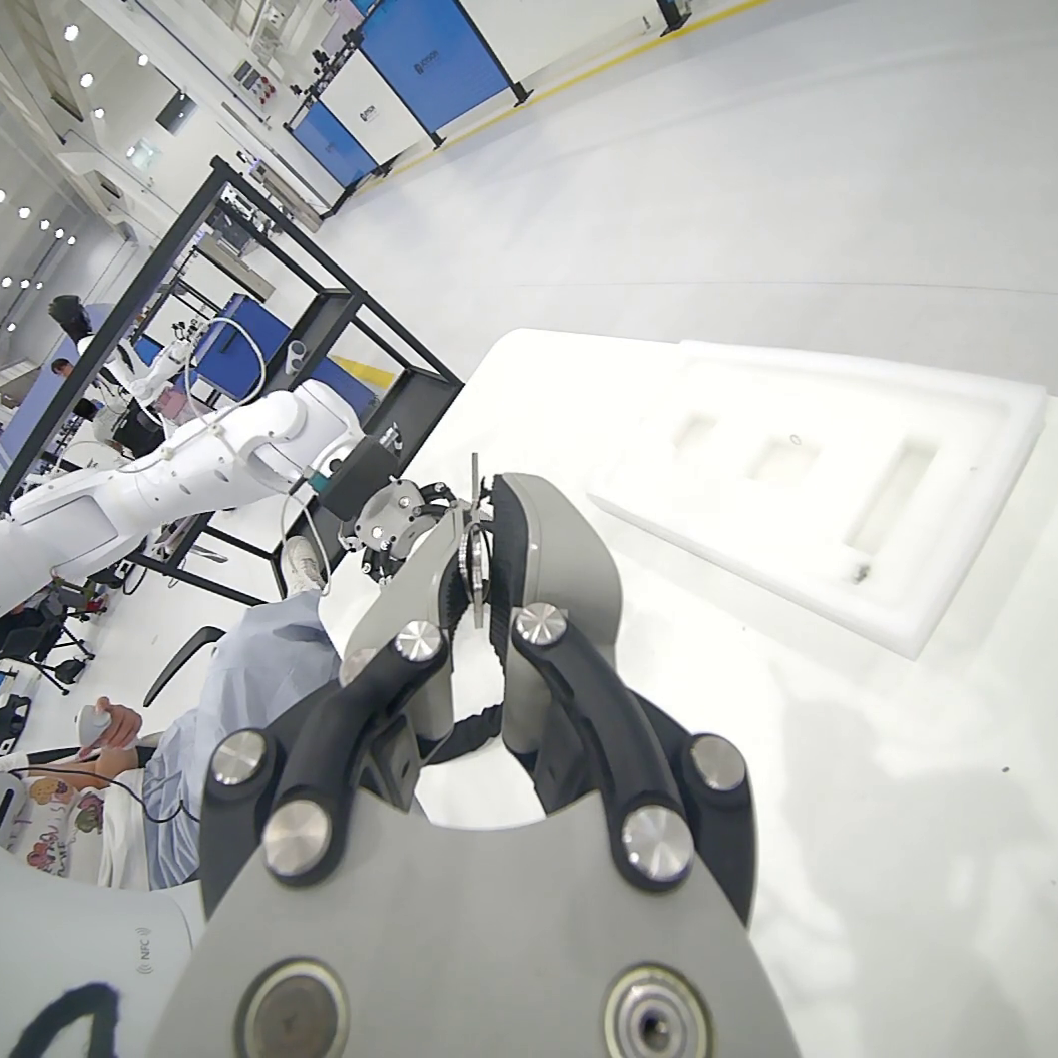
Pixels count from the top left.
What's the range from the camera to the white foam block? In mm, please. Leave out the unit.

364

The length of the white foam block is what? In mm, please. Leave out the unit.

306

